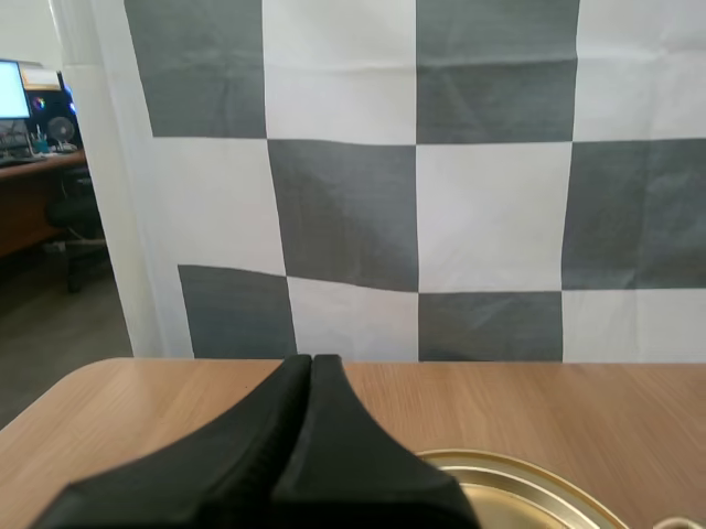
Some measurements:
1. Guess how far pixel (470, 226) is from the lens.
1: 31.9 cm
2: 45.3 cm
2
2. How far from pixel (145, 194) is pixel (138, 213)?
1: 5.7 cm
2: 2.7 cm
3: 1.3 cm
2
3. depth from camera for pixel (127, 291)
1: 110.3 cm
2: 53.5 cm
2
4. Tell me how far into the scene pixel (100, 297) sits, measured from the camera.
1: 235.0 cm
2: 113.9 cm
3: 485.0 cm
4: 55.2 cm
1
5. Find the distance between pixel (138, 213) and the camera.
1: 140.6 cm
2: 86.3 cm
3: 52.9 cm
3
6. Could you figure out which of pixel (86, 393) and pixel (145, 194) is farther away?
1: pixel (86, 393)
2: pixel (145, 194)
2
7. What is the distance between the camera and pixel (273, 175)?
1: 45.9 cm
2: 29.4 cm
1
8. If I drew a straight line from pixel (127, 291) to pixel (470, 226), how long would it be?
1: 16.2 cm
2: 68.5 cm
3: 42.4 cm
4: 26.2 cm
3
